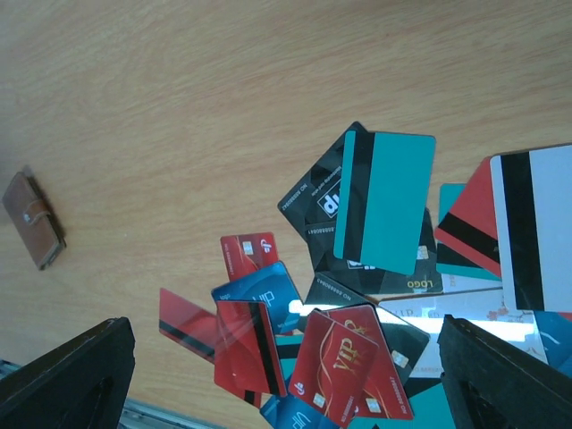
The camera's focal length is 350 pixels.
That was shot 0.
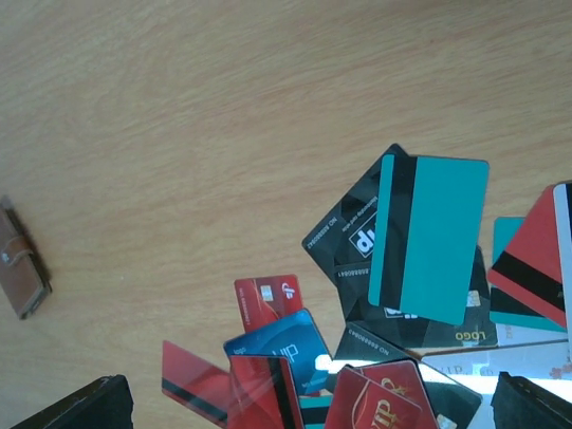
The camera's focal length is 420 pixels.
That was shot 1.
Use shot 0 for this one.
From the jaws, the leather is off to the left as seen in the photo.
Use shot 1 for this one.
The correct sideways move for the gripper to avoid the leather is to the right.
